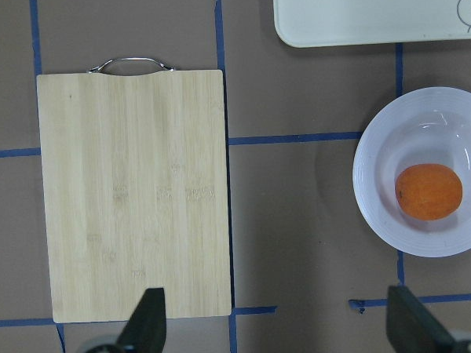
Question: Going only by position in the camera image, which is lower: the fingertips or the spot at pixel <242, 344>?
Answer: The spot at pixel <242, 344>.

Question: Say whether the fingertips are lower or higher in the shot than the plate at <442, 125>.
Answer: Lower.

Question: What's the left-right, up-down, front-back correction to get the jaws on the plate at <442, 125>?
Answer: Right 25.0 cm; up 7.4 cm; forward 34.0 cm.

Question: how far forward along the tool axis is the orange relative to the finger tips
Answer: 28.7 cm.

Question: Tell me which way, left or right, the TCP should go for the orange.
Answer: Right.

